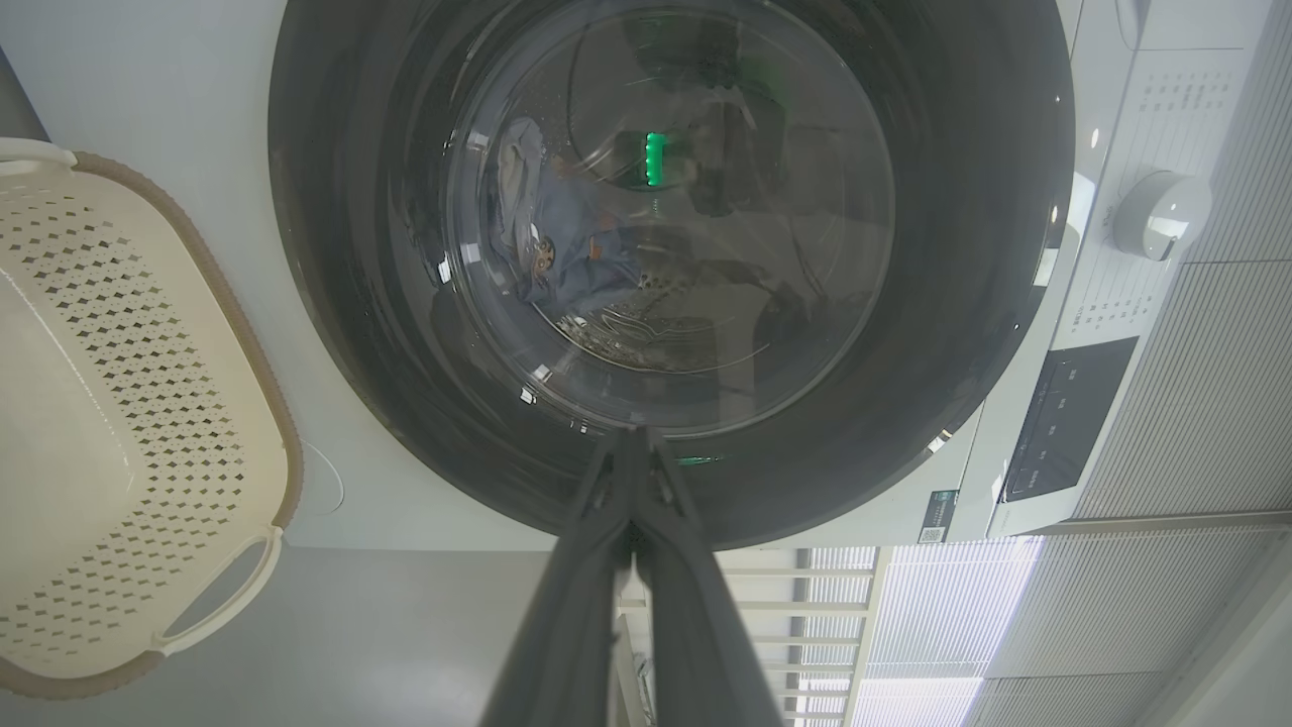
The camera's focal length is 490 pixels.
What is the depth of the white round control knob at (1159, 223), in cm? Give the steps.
Actual size ≈ 5.3 cm
Edge pixels: (1150, 258), (1174, 173)
Apparent size = √((1174 − 1150)² + (258 − 173)²) = 88 px
Distance = focal length × actual size ÷ apparent size = 490 × 5.3 ÷ 88 = 29.5 cm
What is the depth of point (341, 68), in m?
0.262
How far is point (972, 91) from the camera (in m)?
0.254
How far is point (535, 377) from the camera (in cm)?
39.4
